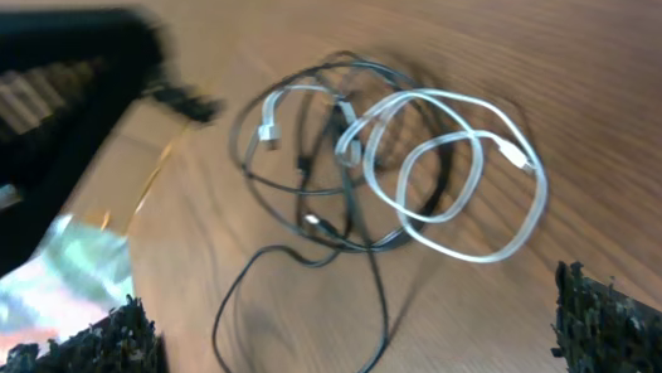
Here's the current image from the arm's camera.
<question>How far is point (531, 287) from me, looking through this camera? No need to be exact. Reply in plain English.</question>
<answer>The depth is 248 mm.</answer>
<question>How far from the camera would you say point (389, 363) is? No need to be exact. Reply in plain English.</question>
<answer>Somewhere near 302 mm.</answer>
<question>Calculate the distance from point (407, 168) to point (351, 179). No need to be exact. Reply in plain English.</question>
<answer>66 mm or so.</answer>
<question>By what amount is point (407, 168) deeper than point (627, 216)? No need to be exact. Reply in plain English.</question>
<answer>Roughly 130 mm farther from the camera.</answer>
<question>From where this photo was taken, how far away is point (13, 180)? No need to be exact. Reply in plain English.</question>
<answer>Depth: 109 mm.</answer>
